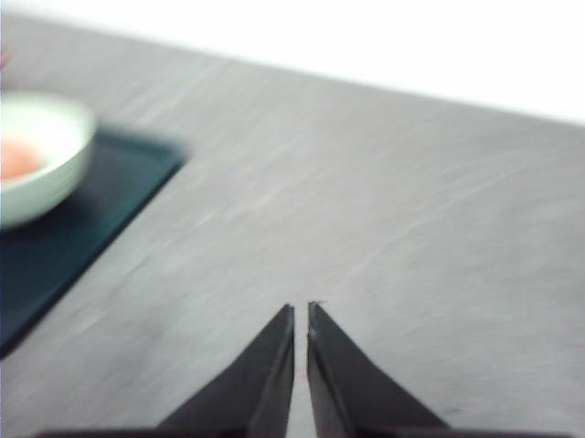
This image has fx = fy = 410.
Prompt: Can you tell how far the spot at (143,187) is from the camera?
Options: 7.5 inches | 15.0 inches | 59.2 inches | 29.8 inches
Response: 15.0 inches

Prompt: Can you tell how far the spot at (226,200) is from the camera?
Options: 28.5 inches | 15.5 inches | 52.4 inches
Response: 15.5 inches

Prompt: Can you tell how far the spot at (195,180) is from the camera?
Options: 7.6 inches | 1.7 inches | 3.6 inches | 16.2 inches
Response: 16.2 inches

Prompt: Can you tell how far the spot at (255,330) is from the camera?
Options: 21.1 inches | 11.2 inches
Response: 11.2 inches

